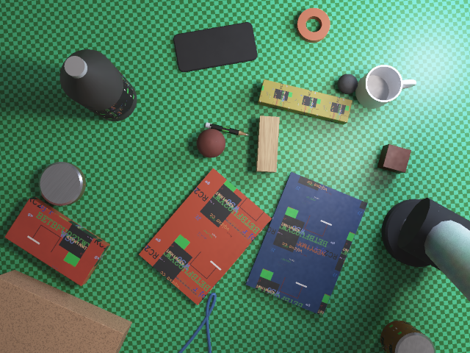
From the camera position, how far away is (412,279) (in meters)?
1.176

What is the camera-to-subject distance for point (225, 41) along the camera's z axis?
3.857 feet

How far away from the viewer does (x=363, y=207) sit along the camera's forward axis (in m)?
1.168

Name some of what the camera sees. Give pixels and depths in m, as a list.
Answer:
- block (393, 159): 1.137 m
- pencil (225, 129): 1.169 m

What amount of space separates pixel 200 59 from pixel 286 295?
0.496m

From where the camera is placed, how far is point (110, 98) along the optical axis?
0.976 meters

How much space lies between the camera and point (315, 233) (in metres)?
1.165

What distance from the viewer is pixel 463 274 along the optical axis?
0.784m

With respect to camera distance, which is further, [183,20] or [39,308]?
[183,20]

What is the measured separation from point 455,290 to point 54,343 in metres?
0.777

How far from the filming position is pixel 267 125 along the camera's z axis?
113.7 cm

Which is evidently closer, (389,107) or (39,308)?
(39,308)

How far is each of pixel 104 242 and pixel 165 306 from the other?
0.174m

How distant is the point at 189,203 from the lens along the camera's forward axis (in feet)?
3.800

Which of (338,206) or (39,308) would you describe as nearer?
(39,308)

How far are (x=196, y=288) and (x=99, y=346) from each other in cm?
21.0

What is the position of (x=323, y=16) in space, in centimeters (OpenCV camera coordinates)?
(17.5, -31.6, 116.9)

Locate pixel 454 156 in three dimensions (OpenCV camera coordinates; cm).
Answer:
(43.9, -4.0, 118.4)
